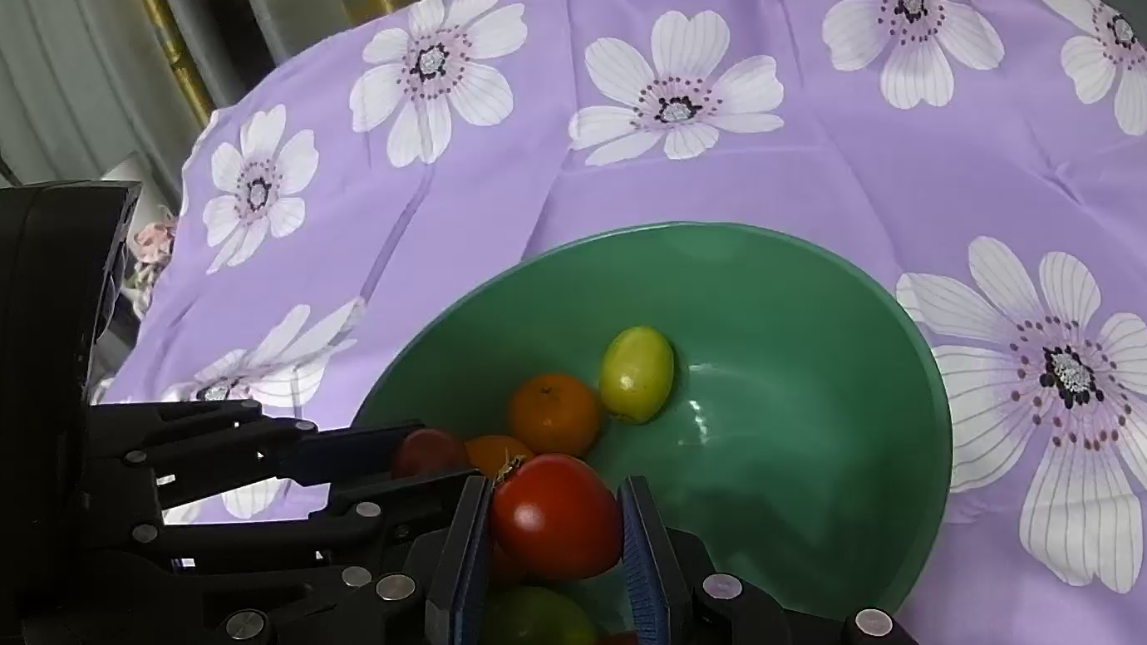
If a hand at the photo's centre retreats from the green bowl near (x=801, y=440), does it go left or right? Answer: left
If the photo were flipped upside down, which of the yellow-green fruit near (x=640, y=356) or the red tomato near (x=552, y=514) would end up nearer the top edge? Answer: the red tomato
